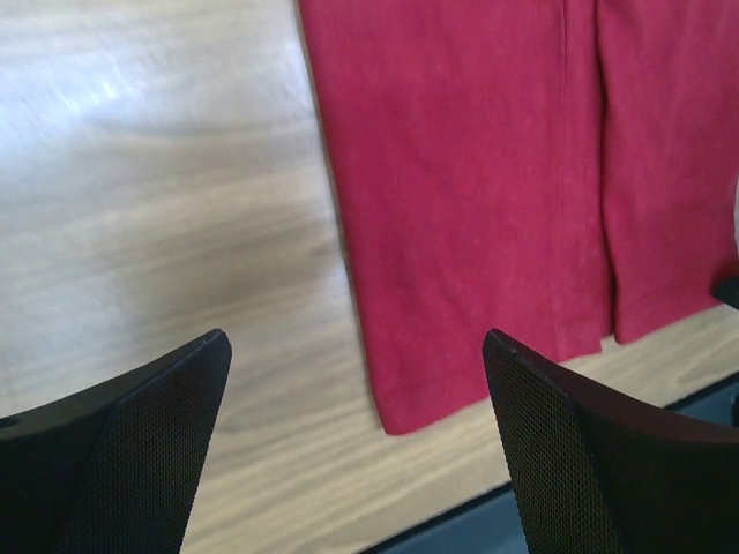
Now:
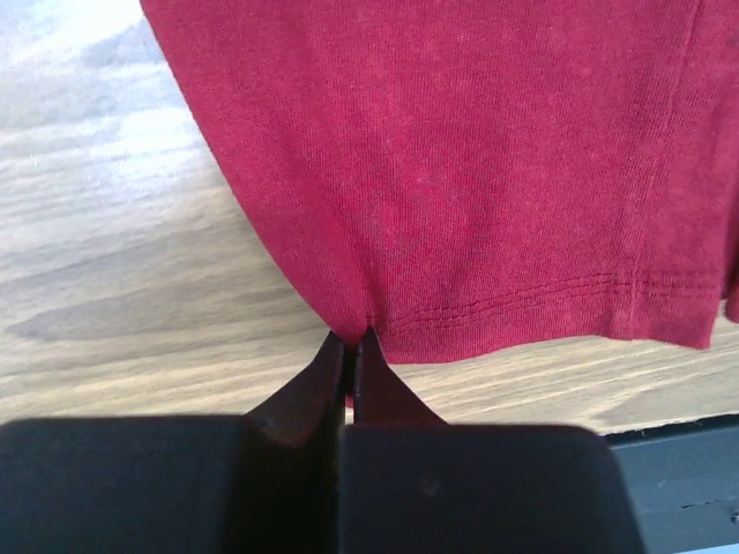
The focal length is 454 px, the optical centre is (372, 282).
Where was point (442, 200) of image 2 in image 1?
[465, 307]
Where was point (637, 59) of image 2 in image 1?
[538, 233]
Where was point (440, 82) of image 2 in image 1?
[462, 251]
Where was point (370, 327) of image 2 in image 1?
moved
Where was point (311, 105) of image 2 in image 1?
[406, 267]
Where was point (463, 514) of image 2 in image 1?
on the gripper
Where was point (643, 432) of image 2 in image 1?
hidden
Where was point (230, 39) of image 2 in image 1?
[375, 242]
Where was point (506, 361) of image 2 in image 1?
hidden
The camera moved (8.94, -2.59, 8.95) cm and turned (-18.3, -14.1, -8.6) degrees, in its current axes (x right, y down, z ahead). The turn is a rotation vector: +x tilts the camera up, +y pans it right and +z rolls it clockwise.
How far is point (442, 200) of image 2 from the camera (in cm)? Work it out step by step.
Match in image 1: (465, 307)
Lens distortion: small
Without the rotation = (465, 307) rotated by (18.3, 14.1, 8.6) degrees = (602, 179)
Disparity in x = 602 - 442 = 160 px
Pixels from centre = 602 - 372 = 230 px
Depth = (focal length * move right - pixels from centre * move ahead) / disparity = (454 * 8.94 - 230 * 8.95) / 160 = (4058.76 - 2058.5) / 160 = 2000.26 / 160 = 12.5 cm
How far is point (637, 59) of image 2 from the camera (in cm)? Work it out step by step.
Match in image 1: (538, 233)
Lens distortion: small
Without the rotation = (538, 233) rotated by (18.3, 14.1, 8.6) degrees = (724, 99)
Disparity in x = 724 - 637 = 87 px
Pixels from centre = 724 - 372 = 352 px
Depth = (focal length * move right - pixels from centre * move ahead) / disparity = (454 * 8.94 - 352 * 8.95) / 87 = (4058.76 - 3150.4) / 87 = 908.36 / 87 = 10.4 cm
